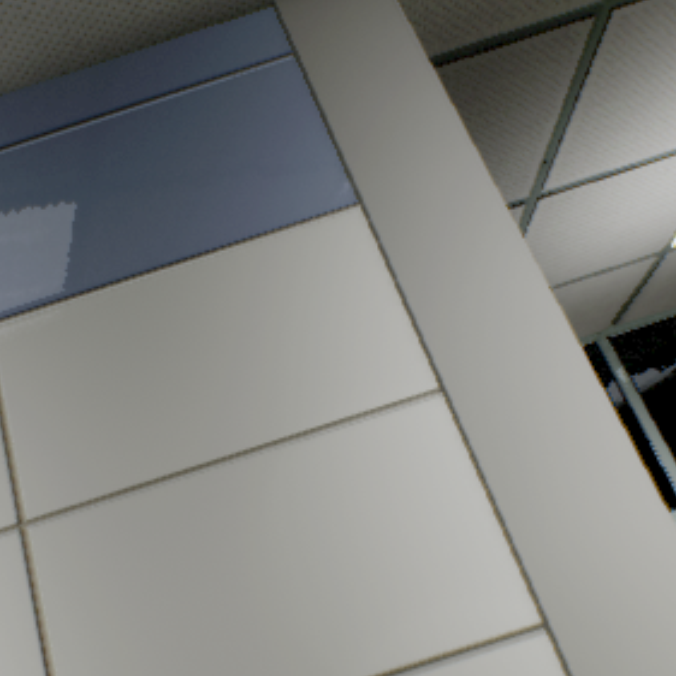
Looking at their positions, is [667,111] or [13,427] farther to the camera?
[667,111]

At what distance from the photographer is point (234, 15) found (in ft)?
6.97

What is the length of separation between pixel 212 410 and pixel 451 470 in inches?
20.1

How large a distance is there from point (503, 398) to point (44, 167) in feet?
4.13

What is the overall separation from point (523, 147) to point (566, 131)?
172 millimetres

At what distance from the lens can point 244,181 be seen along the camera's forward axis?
1.90 meters

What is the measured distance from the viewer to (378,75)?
200 cm

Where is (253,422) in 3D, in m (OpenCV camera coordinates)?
(-0.19, 0.18, 1.63)

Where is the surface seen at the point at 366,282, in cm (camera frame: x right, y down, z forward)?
(5, -12, 178)

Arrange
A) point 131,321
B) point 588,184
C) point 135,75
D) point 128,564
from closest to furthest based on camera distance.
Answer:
point 128,564
point 131,321
point 135,75
point 588,184

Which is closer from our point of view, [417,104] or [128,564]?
[128,564]

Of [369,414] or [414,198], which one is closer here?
[369,414]

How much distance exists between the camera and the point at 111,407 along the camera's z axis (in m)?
1.64

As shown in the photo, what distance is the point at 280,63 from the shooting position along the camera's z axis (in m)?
2.06

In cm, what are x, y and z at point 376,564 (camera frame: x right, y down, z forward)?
(7, 45, 150)

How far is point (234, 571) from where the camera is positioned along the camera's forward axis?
4.88 feet

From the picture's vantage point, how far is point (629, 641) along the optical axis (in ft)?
4.66

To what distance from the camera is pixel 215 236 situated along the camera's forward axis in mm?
1831

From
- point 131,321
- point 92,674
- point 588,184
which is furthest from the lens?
point 588,184

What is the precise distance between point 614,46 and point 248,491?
2138mm

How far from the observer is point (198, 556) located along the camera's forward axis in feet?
4.92

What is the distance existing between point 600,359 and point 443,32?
3.38 metres

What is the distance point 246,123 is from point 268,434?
829 mm
